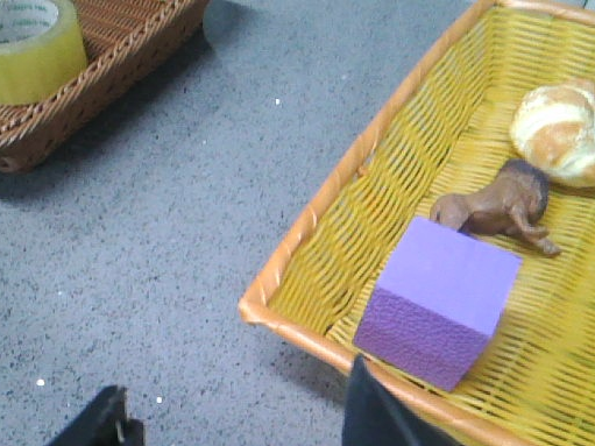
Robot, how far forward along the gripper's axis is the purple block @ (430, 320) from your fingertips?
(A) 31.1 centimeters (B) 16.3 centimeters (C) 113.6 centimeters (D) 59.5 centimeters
B
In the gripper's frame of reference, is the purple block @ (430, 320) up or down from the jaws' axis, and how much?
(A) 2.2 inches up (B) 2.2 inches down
B
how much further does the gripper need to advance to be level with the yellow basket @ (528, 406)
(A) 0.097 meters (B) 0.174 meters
B
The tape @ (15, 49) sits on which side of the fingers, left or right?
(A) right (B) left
B
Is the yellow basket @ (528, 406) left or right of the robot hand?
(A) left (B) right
B
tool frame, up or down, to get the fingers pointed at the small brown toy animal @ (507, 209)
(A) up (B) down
B
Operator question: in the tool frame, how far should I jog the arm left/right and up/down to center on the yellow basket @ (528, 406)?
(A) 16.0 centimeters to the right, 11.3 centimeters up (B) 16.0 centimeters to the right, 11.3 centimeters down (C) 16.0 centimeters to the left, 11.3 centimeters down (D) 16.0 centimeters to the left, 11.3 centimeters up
B
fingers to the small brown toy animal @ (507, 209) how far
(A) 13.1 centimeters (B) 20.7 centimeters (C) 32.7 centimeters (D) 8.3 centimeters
C
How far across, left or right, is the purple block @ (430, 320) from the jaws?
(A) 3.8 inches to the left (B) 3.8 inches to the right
B
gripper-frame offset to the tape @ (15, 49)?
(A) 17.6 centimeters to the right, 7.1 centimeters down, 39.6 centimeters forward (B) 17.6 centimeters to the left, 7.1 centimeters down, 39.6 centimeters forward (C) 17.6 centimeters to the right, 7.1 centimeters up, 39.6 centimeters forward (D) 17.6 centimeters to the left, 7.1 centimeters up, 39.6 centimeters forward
D
